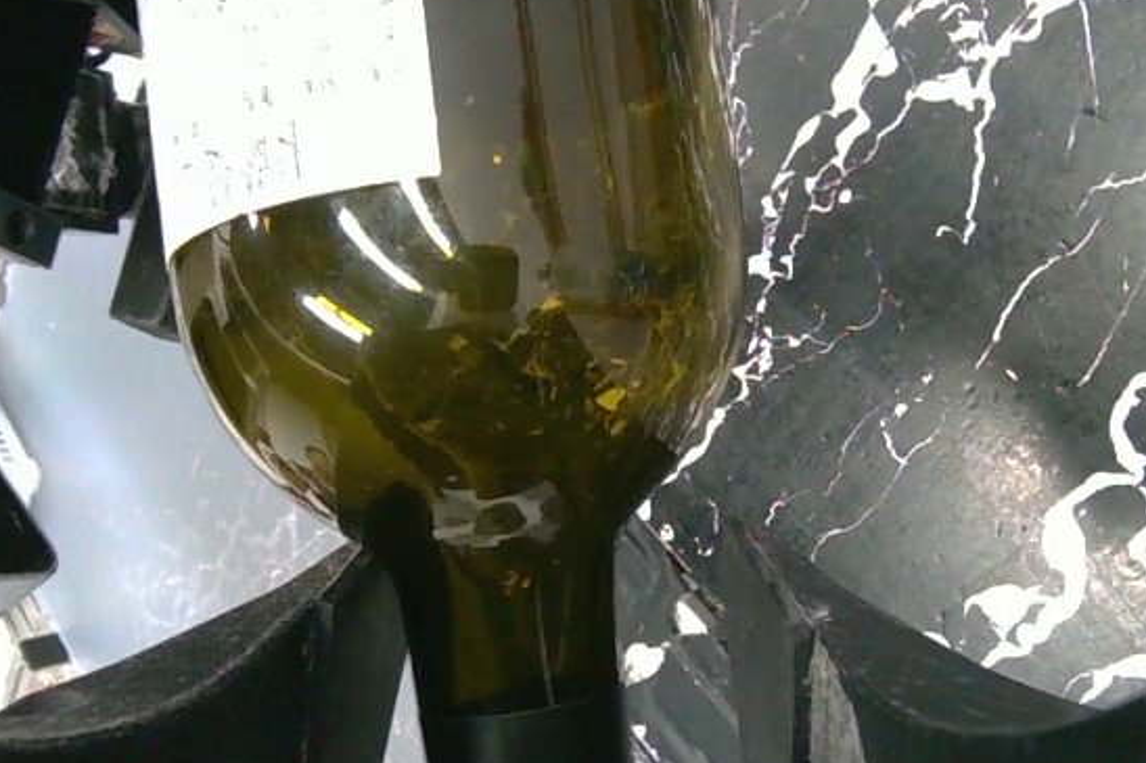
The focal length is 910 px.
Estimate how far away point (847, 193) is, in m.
0.30
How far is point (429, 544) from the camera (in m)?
0.11
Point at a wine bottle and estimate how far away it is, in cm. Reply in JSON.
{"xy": [446, 180], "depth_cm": 9.3}
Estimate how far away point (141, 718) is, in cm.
6.7
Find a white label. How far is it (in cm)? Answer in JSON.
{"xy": [287, 63], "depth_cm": 9.2}
